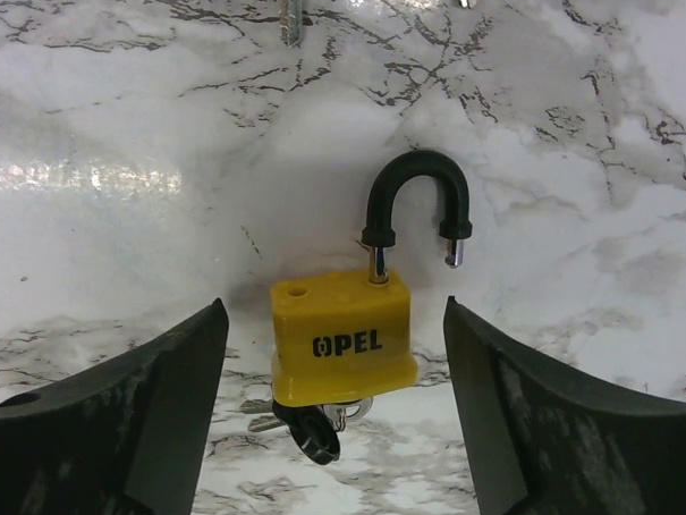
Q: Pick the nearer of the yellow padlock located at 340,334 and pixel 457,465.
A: The yellow padlock located at 340,334 is closest.
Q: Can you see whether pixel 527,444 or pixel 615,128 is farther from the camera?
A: Pixel 615,128 is farther.
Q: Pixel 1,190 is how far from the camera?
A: Roughly 13.2cm.
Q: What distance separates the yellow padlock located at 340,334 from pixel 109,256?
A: 8.0cm
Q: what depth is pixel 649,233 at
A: Maybe 16.2cm.
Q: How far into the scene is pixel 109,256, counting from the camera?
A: Somewhere near 14.6cm.
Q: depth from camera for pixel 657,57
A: 13.2cm.
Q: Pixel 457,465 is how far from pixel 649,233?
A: 13.7cm
